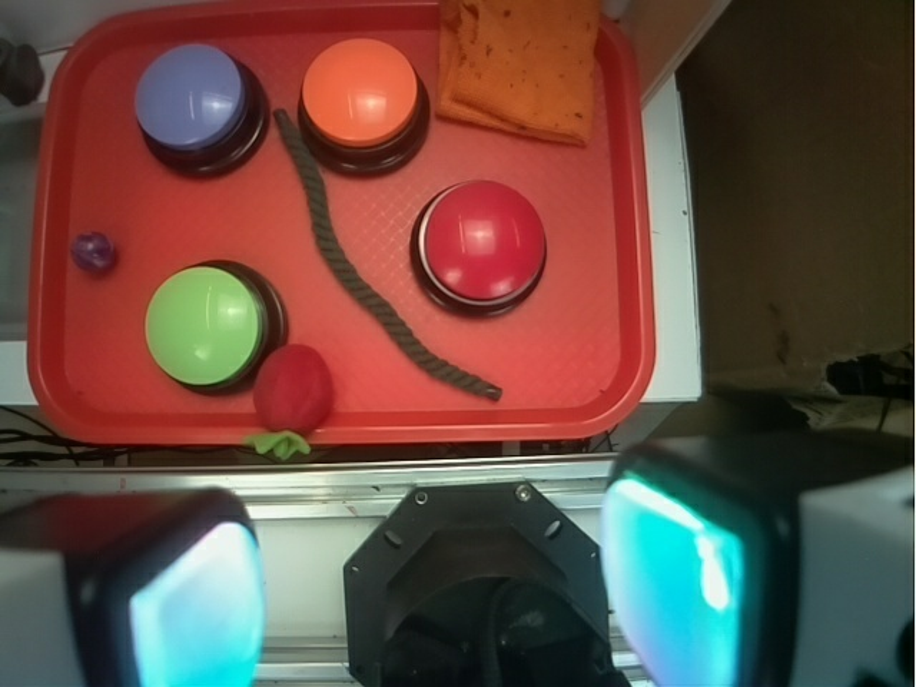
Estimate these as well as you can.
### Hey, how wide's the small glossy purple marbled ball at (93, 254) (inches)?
around 1.0 in

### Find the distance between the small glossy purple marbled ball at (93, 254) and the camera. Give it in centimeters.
around 28.4 cm

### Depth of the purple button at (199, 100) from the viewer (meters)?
around 0.276 m

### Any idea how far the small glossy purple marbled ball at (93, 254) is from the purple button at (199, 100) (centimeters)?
around 11.6 cm

